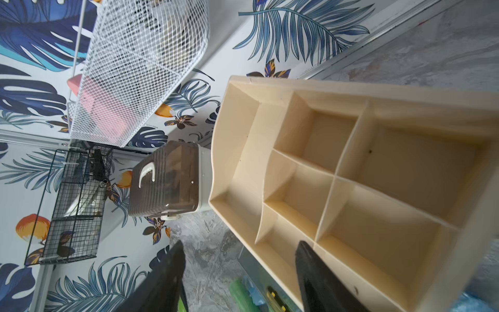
**Which way, and how far, should the hand shift sideways to be centered on the beige organiser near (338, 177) (inches)?**
2.4 inches to the right

**find the forward offset of the beige organiser from the fingertips along the tool axis
Give it in inches.**
approximately 1.2 inches

**For the gripper to line up with the beige organiser, what vertical move in the gripper's frame is needed (inches)?**
1.0 inches up

